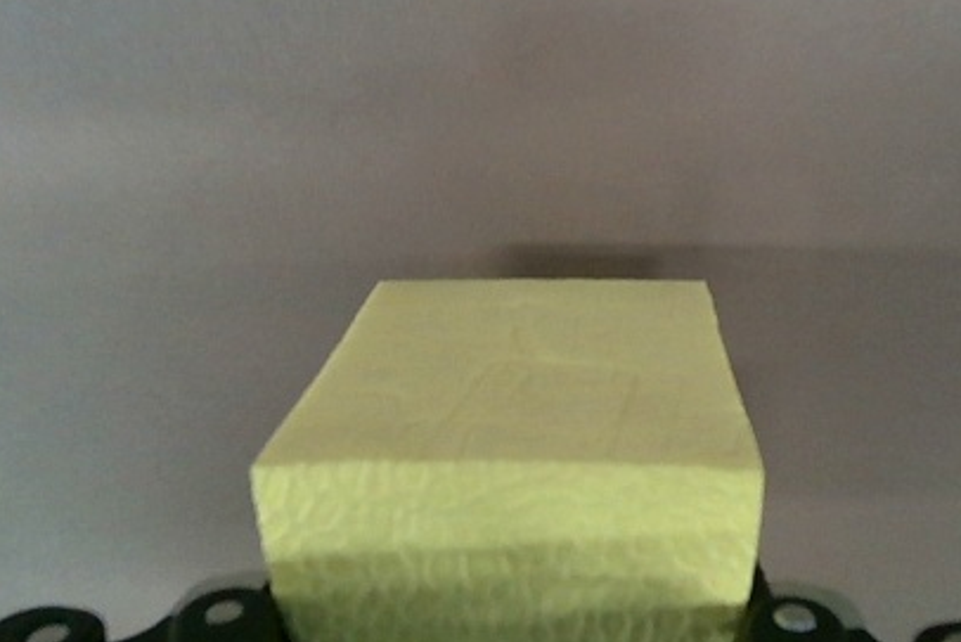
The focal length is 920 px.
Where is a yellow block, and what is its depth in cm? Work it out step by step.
Position in the image: (507, 496)
Opposite edges: (259, 524), (758, 524)
Span in pixels = 758 - 259 = 499 px
Physical span ≈ 6.1 cm
Distance = focal length * physical span / span in pixels = 920 * 6.1 / 499 = 11.2 cm
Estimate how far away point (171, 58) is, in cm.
17.3
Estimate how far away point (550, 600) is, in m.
0.113
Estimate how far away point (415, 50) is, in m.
0.170
